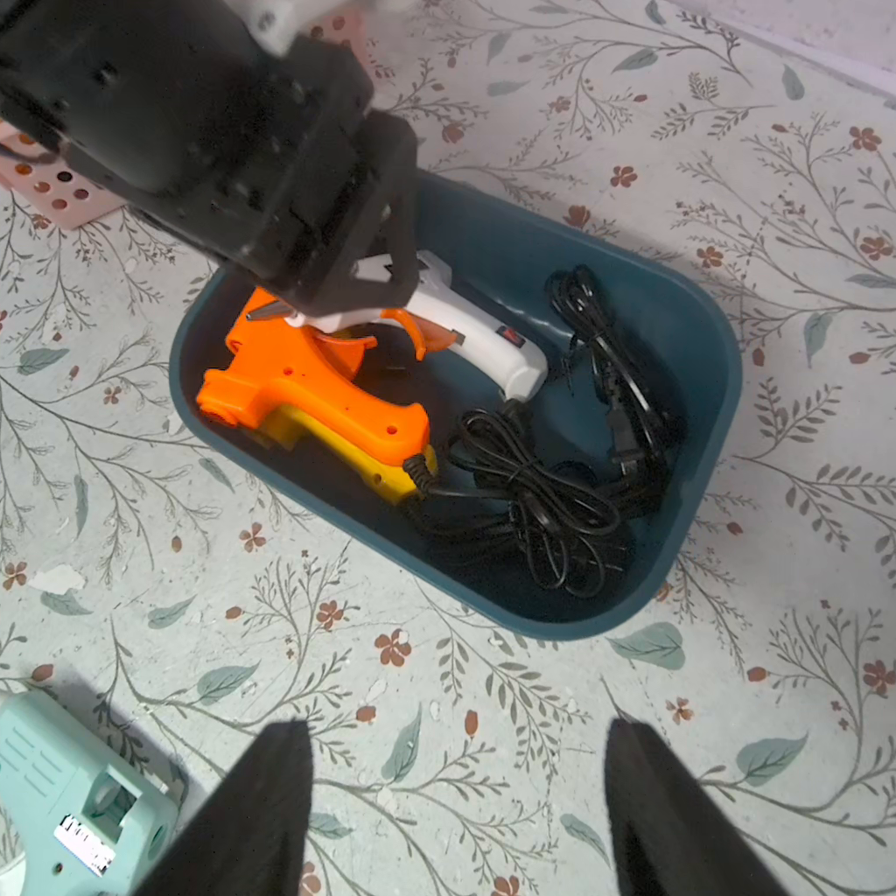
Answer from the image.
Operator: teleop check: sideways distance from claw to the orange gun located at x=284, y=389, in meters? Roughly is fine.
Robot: left 0.08 m
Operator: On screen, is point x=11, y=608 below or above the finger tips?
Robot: above
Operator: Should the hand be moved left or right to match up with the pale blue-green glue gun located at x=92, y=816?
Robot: left
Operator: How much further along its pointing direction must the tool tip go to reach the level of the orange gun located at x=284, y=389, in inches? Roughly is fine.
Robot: 8 in
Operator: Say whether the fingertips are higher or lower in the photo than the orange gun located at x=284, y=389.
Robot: lower
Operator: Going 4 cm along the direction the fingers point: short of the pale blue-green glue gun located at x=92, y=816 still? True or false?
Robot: true
